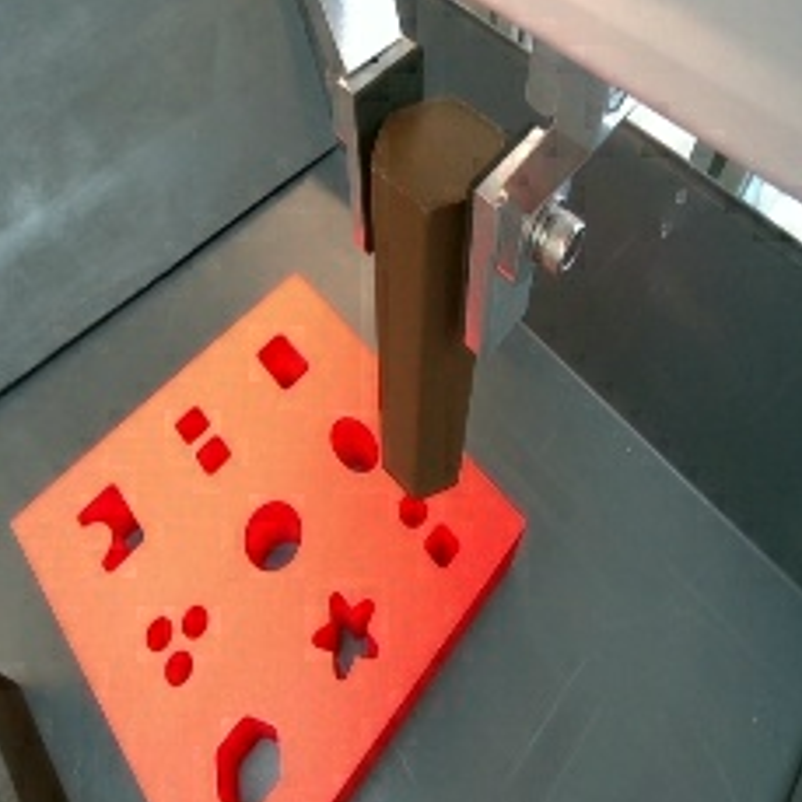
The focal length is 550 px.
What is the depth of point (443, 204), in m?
0.120
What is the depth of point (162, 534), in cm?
33.6
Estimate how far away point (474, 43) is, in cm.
39.3
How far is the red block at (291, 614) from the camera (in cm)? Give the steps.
Physical size ≈ 23.2 cm
Edge pixels: (120, 424), (392, 726)
Apparent size = √((392 - 120)² + (726 - 424)²) = 406 px
Depth = focal length · physical size / apparent size = 550 · 23.2 / 406 = 31.4 cm
